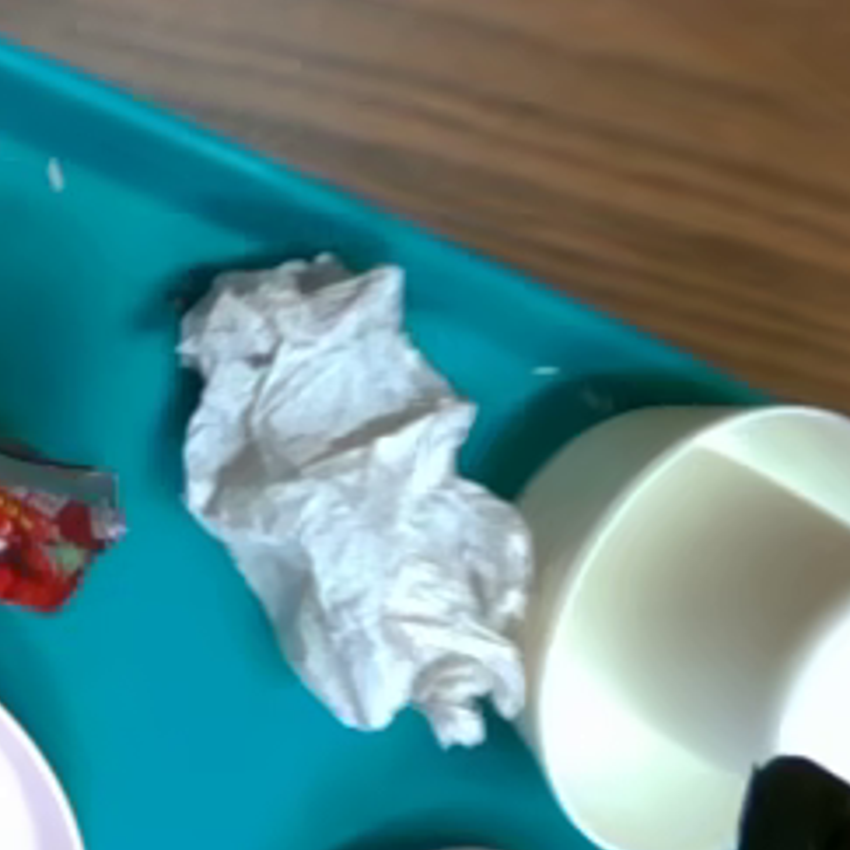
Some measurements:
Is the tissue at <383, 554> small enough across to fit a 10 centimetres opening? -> yes
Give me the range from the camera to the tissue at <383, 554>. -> 24.1 centimetres
